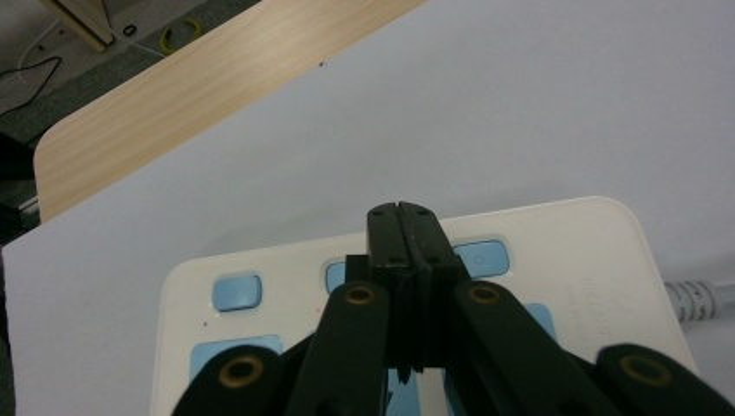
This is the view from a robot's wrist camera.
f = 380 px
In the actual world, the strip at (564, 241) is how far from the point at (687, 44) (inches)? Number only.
4.9
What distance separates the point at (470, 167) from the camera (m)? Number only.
0.164
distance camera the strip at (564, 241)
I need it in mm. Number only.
117
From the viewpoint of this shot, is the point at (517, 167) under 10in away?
Yes
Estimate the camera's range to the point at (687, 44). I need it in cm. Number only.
16.4
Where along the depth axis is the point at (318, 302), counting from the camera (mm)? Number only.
126
